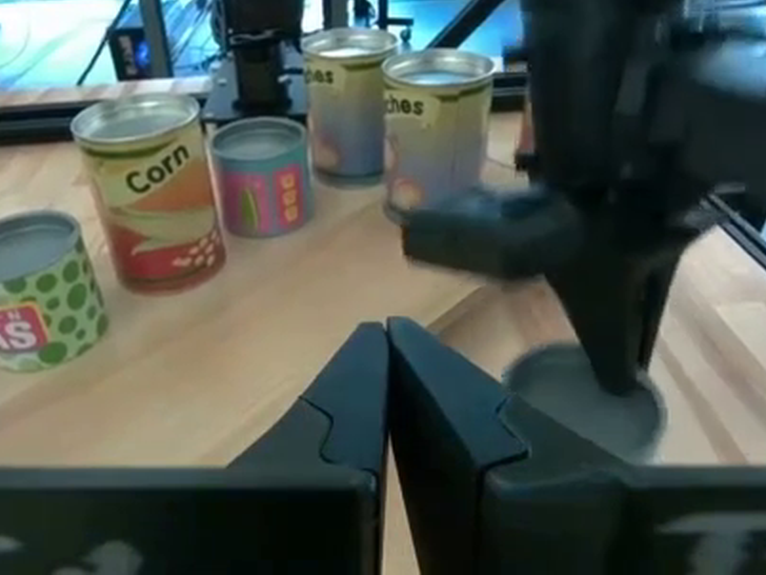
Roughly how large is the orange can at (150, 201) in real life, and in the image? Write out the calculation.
Actual span ≈ 10.9 cm
Edge pixels: (132, 98), (166, 289)
Apparent span = √((166 − 132)² + (289 − 98)²) = 194 px
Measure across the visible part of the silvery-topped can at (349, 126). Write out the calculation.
Actual span ≈ 10.7 cm
Edge pixels: (349, 29), (349, 183)
Apparent span = 183 − 29 = 154 px
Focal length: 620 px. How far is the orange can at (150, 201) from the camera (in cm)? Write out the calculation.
Distance from the camera = focal length × actual span ÷ apparent span = 620 × 10.9 ÷ 194 = 34.8 cm
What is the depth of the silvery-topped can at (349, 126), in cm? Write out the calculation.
Distance from the camera = focal length × actual span ÷ apparent span = 620 × 10.7 ÷ 154 = 43.1 cm
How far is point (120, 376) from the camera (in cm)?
30.5
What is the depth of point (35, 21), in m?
3.939
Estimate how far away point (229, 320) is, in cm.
33.4
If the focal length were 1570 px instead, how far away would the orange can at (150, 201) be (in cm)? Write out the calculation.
Distance from the camera = focal length × actual span ÷ apparent span = 1570 × 10.9 ÷ 194 = 88.2 cm
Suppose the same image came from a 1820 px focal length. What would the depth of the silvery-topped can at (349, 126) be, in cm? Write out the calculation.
Distance from the camera = focal length × actual span ÷ apparent span = 1820 × 10.7 ÷ 154 = 126.5 cm
